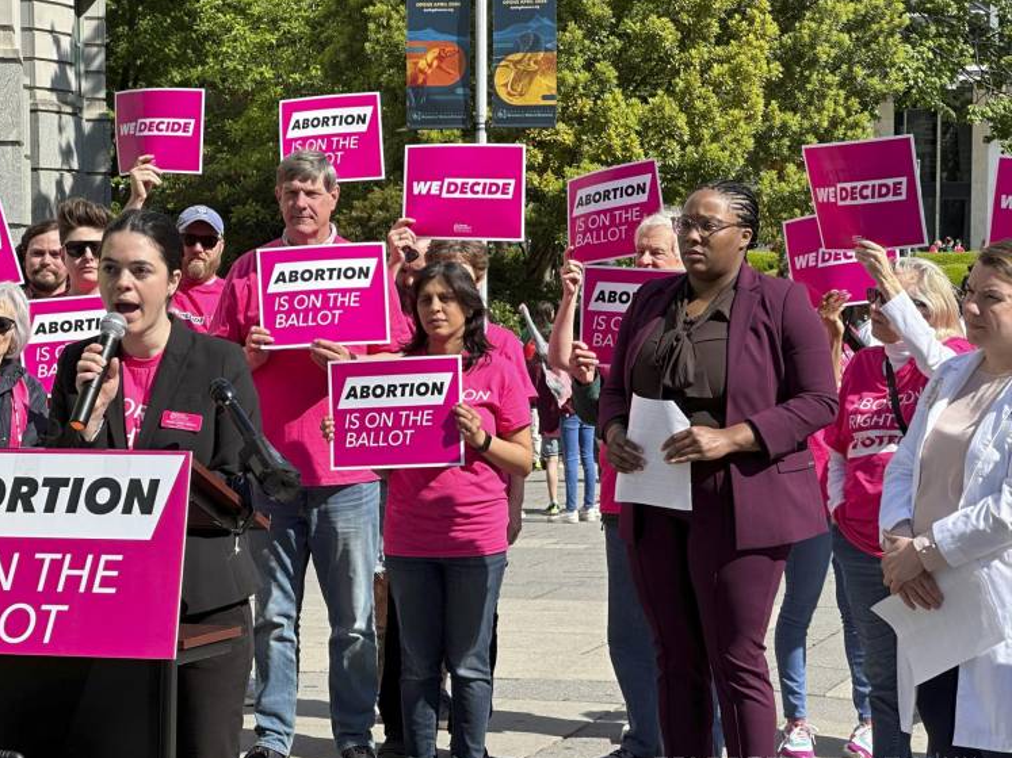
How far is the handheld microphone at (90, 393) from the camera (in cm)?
428.5
